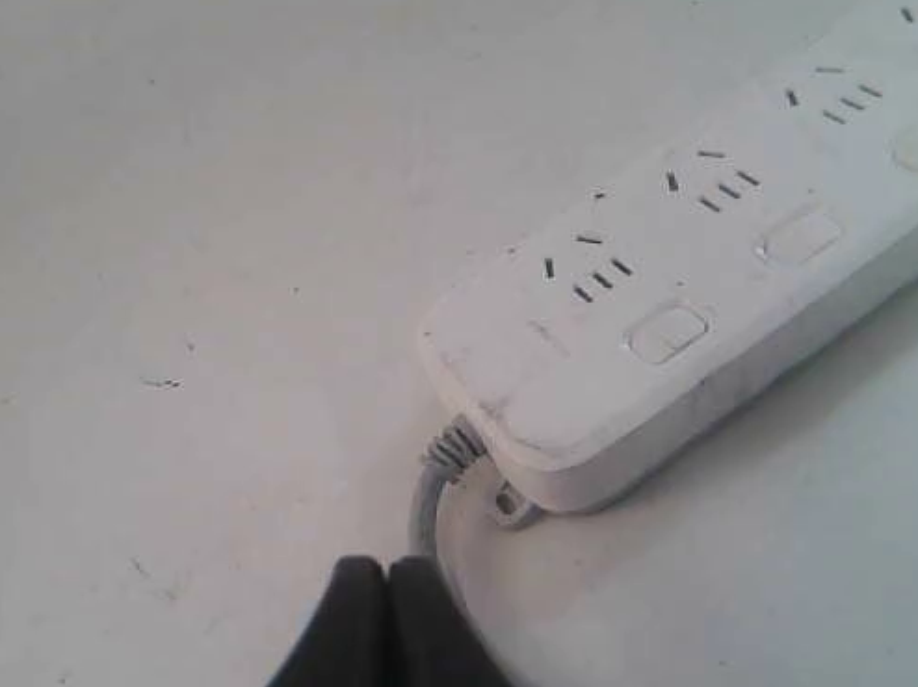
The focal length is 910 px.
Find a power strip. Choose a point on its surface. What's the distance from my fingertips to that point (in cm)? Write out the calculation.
Where the fingertips would meet: pixel (386, 624), depth ~ 12.0 cm
Power strip: pixel (710, 255), depth ~ 22.4 cm
Ahead = object depth - fingertip depth = 22.4 - 12.0 = 10.4 cm
Right of the fingertips ~ 8.0 cm
Down from the fingertips ~ -6.2 cm
Straight-line distance = sqrt(ahead**2 + right**2 + down**2) = sqrt(10.4**2 + 8.0**2 + (-6.2)**2) = 14.5 cm
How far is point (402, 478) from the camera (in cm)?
25.1
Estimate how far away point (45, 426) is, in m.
0.315
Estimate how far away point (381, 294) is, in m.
0.297
